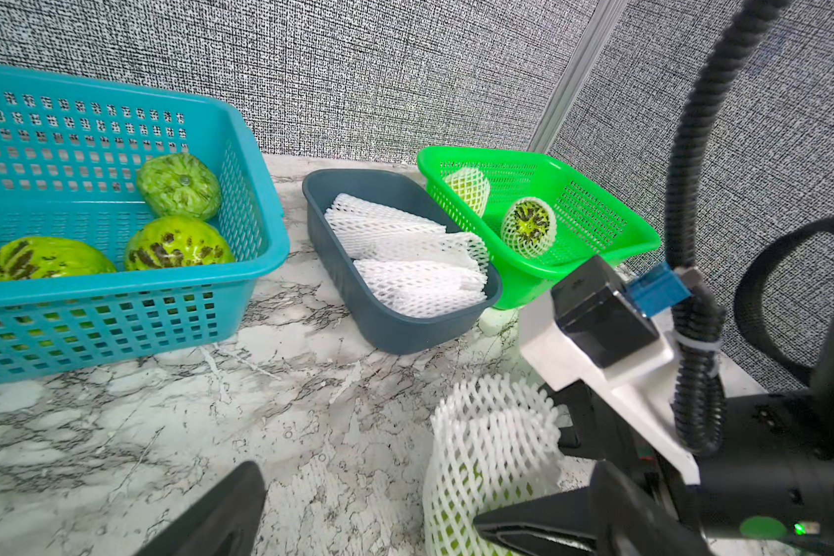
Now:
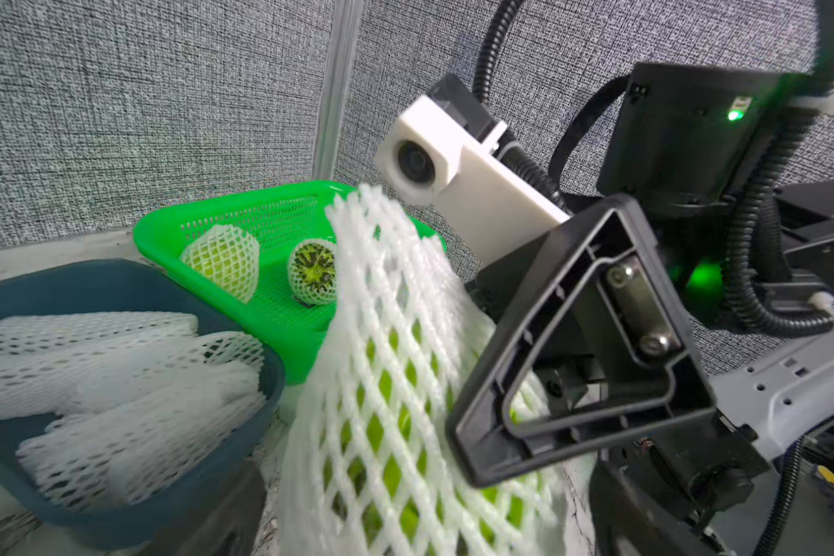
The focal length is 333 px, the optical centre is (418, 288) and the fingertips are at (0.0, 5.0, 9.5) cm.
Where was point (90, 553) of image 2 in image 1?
[367, 344]
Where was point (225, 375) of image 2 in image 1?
[465, 268]
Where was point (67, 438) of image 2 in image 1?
[375, 267]
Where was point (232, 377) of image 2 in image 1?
[468, 271]
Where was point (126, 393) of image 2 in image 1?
[407, 255]
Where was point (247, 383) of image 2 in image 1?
[477, 280]
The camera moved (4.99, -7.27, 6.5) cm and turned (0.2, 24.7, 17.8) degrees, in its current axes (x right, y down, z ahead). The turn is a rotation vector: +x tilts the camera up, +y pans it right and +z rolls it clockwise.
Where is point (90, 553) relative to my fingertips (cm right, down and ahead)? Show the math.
Match in image 1: (367, 344)
Lens distortion: small, but non-square pixels can throw off triangulation
Depth ≈ 21.5 cm
Right of the camera ≈ -21.3 cm
Down from the camera ≈ 16.0 cm
From the fingertips = (right, down, depth) − fingertips = (-21.3, 16.0, 21.5) − (0.0, 5.0, 9.5) = (-21.3, 11.0, 12.0) cm
Between the fingers? no
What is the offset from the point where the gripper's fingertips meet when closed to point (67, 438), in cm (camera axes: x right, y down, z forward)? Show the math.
Match in image 1: (375, 267)
Lens distortion: small
Without the rotation = (375, 267) rotated by (-0.2, -24.7, -17.8) degrees = (207, 306)
Parallax in x = 207 − 67 = 140 px
Pixels from centre = 207 − 418 = -211 px
Depth = (focal length × move right − pixels from centre × move ahead) ÷ parallax = (333 × 4.99 − (-211) × 6.5) ÷ 140 = (1661.67 − (-1371.5)) ÷ 140 = 3033.17 ÷ 140 = 21.7 cm
Right of the camera ≈ -23.0 cm
Down from the camera ≈ 9.1 cm
From the fingertips = (right, down, depth) − fingertips = (-23.0, 9.1, 21.7) − (0.0, 5.0, 9.5) = (-23.0, 4.1, 12.2) cm
Between the fingers? no
